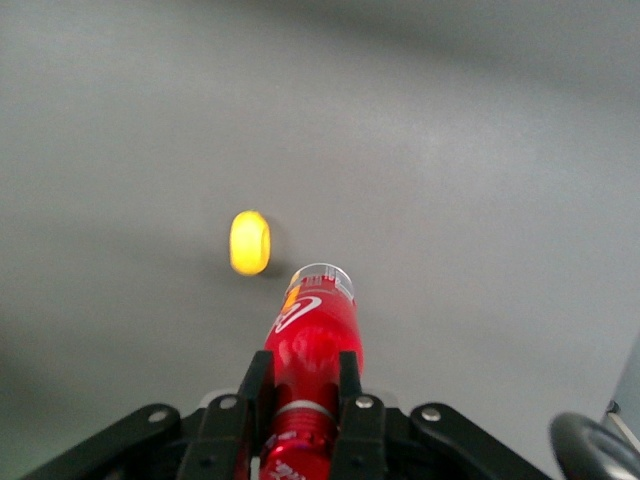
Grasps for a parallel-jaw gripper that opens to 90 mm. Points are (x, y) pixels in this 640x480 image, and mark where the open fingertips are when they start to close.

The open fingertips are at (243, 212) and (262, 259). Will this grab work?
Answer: No

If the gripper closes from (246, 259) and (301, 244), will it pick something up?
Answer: No

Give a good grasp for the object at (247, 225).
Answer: [[228, 241], [277, 242]]

